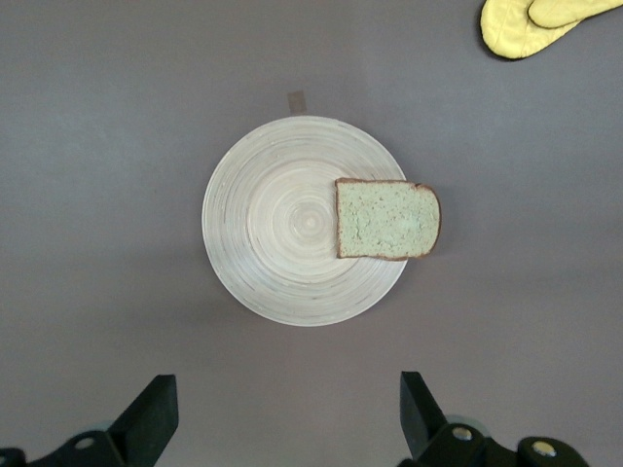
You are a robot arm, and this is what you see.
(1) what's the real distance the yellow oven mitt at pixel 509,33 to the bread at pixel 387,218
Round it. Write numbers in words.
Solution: Thirty centimetres.
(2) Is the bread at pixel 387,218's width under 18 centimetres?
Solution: Yes.
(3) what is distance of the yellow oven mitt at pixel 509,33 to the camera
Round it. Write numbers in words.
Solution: Fifty centimetres.
